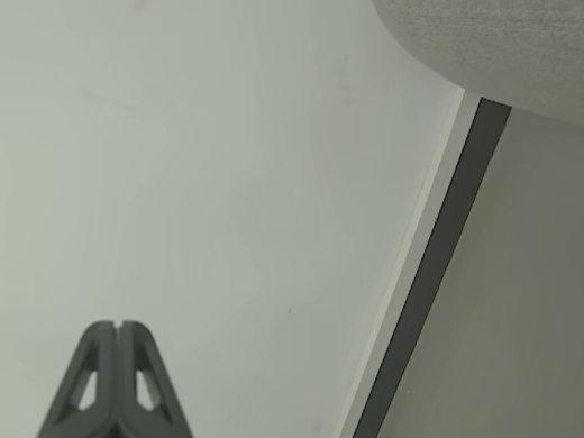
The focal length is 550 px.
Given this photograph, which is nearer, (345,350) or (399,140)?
(399,140)

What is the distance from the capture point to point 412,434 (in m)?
0.813

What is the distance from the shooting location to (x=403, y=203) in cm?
74.5

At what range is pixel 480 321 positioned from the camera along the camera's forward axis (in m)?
0.738

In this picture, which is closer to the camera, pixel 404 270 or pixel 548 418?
pixel 548 418

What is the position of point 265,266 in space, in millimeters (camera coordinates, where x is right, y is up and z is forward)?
(-33, -59, 715)

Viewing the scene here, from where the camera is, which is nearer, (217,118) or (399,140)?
(217,118)

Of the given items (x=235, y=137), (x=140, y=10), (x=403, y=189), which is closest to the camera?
(x=140, y=10)

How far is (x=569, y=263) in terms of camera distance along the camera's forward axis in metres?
0.641

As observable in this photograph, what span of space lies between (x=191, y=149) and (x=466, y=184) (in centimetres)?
33.6

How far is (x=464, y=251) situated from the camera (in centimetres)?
77.9

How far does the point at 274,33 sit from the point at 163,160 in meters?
0.170

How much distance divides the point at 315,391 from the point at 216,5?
1.729ft

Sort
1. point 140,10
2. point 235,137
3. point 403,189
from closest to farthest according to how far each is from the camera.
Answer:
point 140,10
point 235,137
point 403,189

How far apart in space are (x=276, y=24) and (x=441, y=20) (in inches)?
12.61

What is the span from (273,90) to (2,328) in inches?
16.87

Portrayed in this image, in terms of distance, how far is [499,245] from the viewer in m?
0.729

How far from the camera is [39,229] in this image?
23.67 inches

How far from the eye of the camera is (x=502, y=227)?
2.396ft

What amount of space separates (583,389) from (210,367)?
0.407 metres

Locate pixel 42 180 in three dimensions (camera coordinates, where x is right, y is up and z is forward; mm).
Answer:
(-273, 49, 584)

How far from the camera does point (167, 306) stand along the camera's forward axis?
2.268 feet

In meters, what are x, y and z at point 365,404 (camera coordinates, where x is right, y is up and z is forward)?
(0.107, -0.270, 0.839)
